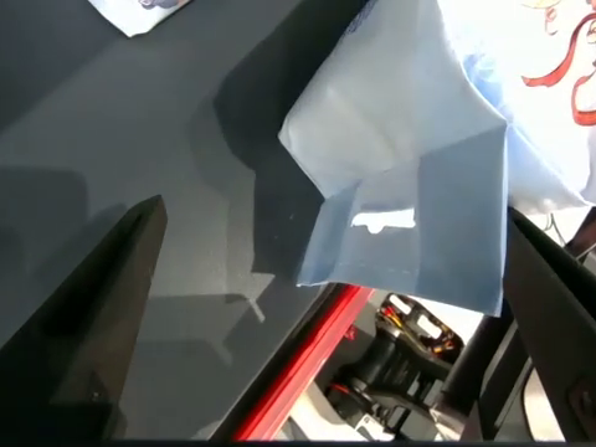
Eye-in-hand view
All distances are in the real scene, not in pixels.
- Straight-line distance, point x=216, y=62 to point x=430, y=252?
- 5.2in
- What is the direct line distance between point x=114, y=358 and point x=373, y=190?
- 3.6in
- Estimate how far from the lens point x=114, y=358 is.
- 3.5in
- What's the depth of point x=226, y=180 in this frame?
- 7.1in
- Determine the distance from point x=273, y=225 to point x=412, y=51.
- 4.0in
- From the camera's viewpoint, is point x=430, y=252 closer in than point x=216, y=62?
- yes
- Give me the depth of point x=273, y=225.
- 7.3in
